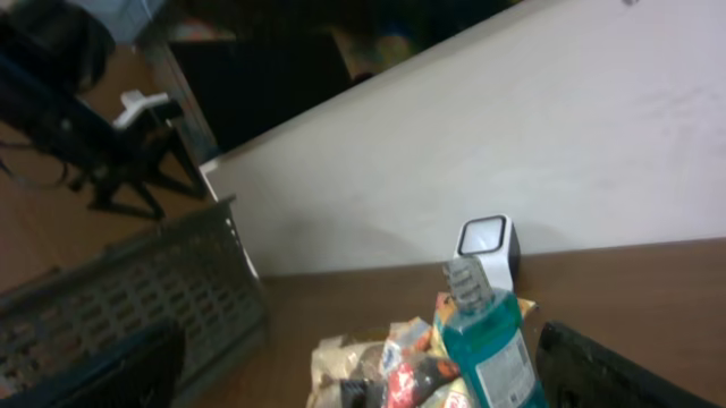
The remaining forward travel before the fingers are even with the blue mouthwash bottle is 15.4 cm.
From the hand's current position, the blue mouthwash bottle is to the right.
